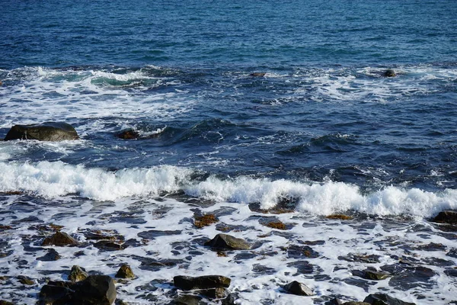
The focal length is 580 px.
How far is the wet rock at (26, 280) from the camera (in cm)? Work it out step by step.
Endpoints: (17, 278), (35, 282)
Physical span ≈ 35.1 cm
Apparent span = √((35 - 17)² + (282 - 278)²) = 18 px
Distance from the camera = focal length · physical span / apparent span = 580 · 35.1 / 18 = 1131.0 cm
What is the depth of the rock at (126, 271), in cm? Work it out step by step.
Endpoints: (115, 275), (134, 275)
Physical span ≈ 39.8 cm
Apparent span = 134 - 115 = 19 px
Distance from the camera = focal length · physical span / apparent span = 580 · 39.8 / 19 = 1214.9 cm
